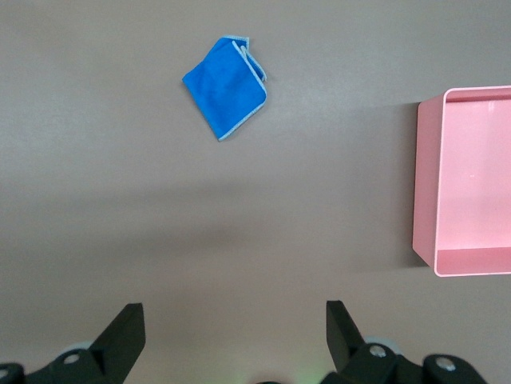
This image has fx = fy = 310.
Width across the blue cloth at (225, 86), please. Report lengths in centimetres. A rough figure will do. 14 cm
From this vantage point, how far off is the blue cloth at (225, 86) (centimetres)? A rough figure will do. 57 cm
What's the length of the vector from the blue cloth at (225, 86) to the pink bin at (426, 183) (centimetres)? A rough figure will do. 41 cm
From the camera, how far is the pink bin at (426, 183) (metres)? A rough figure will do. 0.57 m
